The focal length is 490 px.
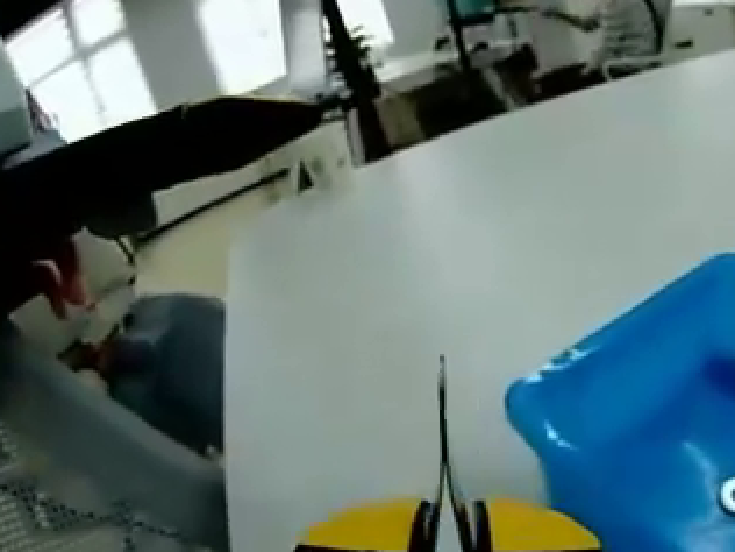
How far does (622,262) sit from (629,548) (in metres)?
0.209

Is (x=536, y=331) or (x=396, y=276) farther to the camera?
(x=396, y=276)

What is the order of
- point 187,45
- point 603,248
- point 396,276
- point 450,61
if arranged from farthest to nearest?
1. point 187,45
2. point 450,61
3. point 396,276
4. point 603,248

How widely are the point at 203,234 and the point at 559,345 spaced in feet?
11.912

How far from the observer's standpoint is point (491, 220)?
39.6cm

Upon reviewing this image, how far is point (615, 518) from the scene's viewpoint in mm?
110

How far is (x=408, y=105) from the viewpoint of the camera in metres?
2.746

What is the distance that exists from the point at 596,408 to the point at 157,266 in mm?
3567

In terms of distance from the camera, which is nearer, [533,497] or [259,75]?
[533,497]

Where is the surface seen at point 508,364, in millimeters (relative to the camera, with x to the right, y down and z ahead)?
(71, 46, 240)

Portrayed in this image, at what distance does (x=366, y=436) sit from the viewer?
0.232 meters

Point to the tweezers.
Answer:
(440, 460)

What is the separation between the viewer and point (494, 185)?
464 millimetres

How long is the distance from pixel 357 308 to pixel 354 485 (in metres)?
0.155

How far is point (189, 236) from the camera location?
3.700m

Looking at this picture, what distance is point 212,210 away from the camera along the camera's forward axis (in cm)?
415.2

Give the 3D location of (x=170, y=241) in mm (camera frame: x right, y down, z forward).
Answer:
(-1633, -274, 3825)

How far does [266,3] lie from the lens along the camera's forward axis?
12.011 ft
